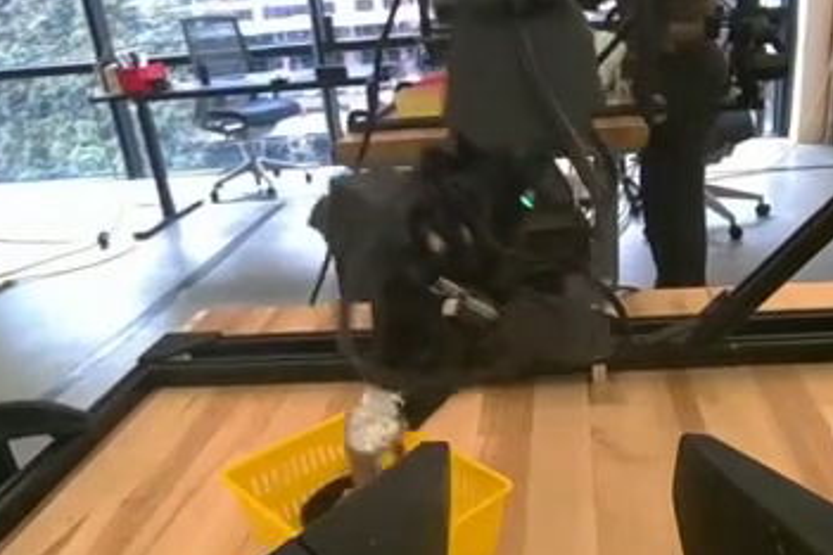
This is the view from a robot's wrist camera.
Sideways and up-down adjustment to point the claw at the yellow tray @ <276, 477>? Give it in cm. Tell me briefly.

15.6 cm to the left and 20.0 cm down should do it.

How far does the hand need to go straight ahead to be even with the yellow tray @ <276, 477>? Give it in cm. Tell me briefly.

Around 33.7 cm to go.

